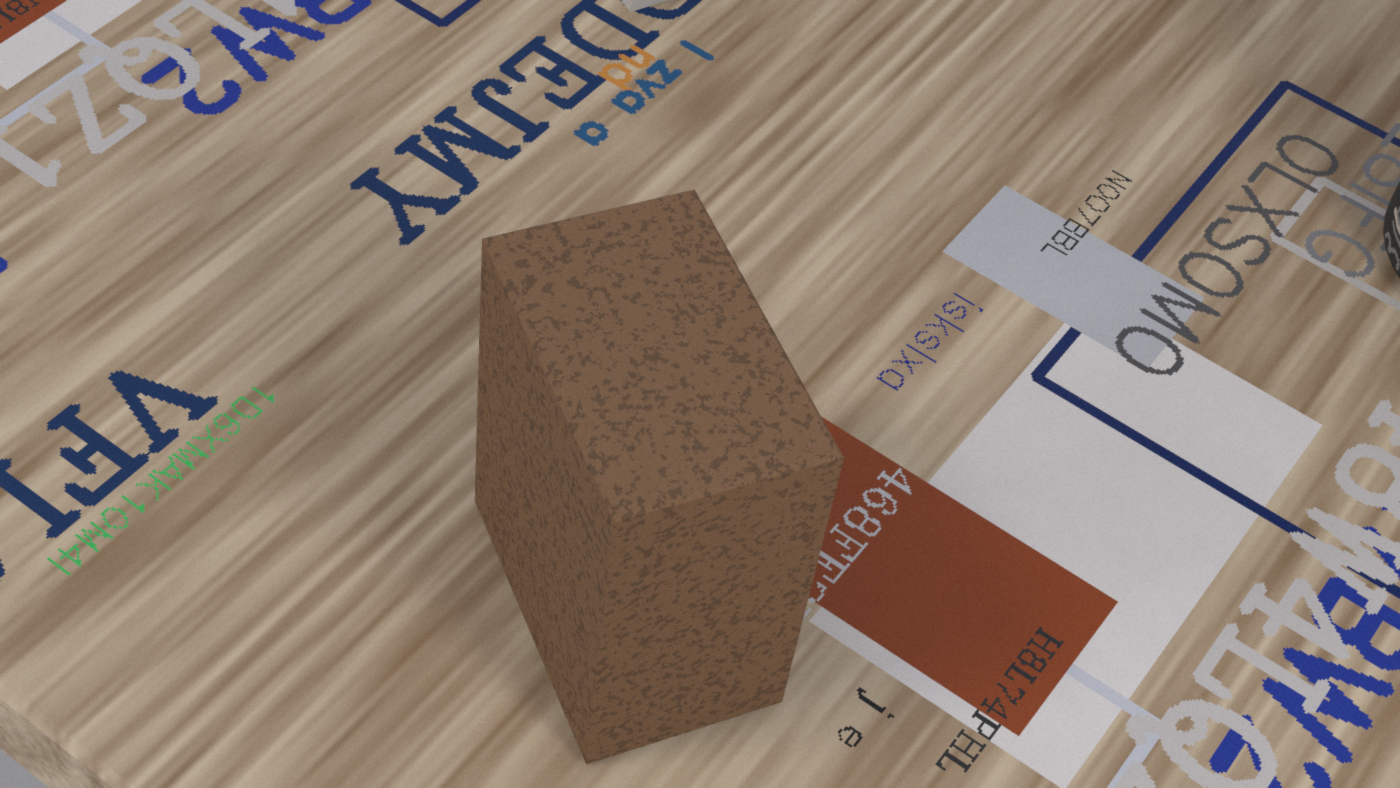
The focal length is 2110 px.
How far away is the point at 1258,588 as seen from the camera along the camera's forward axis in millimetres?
446

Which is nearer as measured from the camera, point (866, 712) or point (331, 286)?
point (866, 712)

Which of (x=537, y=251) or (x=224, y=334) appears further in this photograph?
(x=224, y=334)

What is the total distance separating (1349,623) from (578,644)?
169mm

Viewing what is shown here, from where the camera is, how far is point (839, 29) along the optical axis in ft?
1.788

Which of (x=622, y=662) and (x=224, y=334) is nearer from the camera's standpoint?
(x=622, y=662)

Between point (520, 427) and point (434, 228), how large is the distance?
0.115 metres

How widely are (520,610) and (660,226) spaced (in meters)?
0.090

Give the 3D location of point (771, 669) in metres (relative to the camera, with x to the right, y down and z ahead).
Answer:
(0.014, 0.053, 0.403)

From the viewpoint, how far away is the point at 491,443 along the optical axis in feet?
1.347

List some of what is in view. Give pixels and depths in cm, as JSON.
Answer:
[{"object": "box", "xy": [646, 470], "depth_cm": 34.7}]

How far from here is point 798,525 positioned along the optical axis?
0.365 metres

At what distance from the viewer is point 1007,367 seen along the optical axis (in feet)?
1.568

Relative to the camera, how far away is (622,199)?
0.499 meters

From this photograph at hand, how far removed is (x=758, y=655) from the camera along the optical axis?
15.62 inches

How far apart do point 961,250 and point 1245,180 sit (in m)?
0.080

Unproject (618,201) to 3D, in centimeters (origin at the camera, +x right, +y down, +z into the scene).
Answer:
(-1.9, -4.6, 49.9)

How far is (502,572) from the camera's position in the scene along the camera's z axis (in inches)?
16.91
